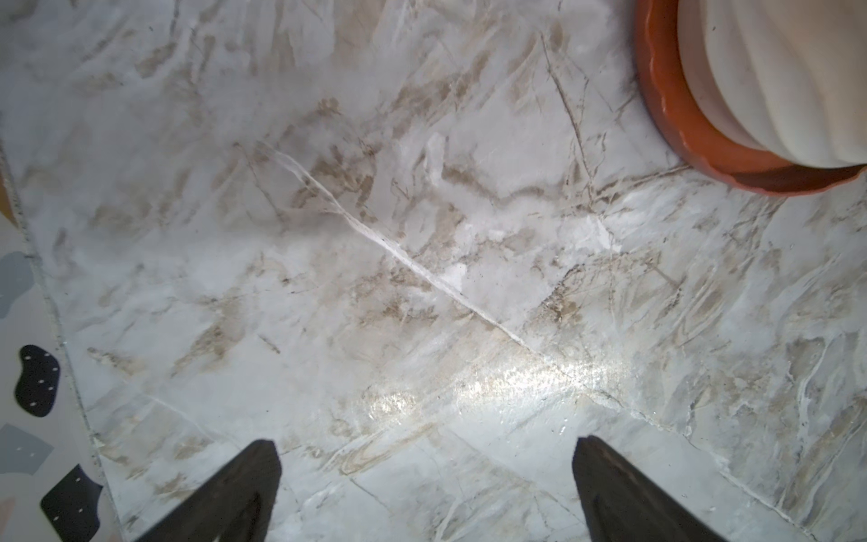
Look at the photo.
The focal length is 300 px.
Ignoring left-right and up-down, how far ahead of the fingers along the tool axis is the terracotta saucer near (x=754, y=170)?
Approx. 5.8 inches.
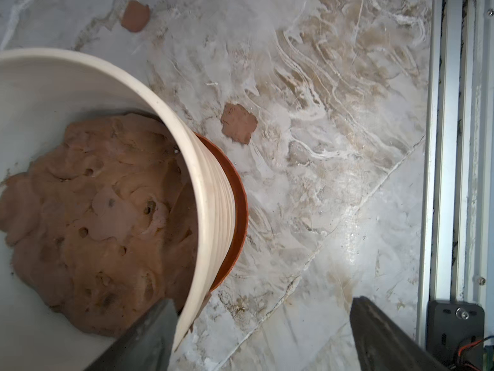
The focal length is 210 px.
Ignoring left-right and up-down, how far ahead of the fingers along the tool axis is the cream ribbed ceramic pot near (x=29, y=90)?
Approx. 3.9 inches.
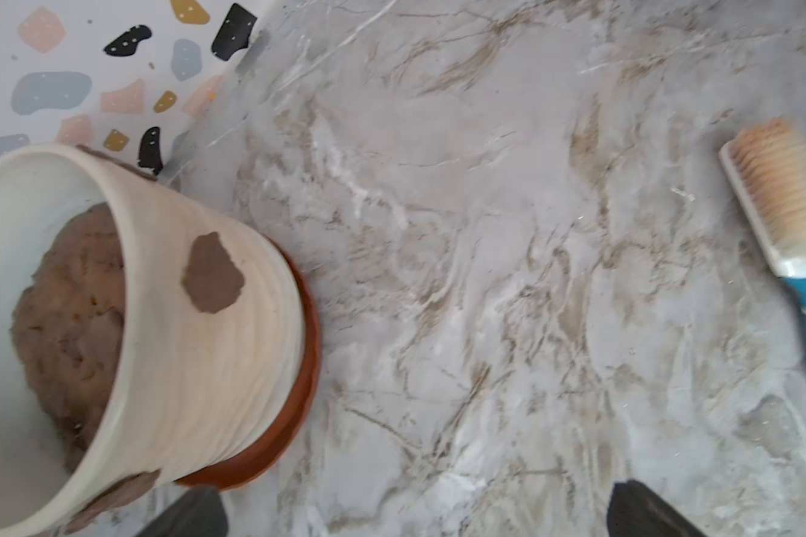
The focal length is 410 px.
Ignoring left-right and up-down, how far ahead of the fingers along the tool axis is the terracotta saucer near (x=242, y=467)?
Approx. 6.8 inches.
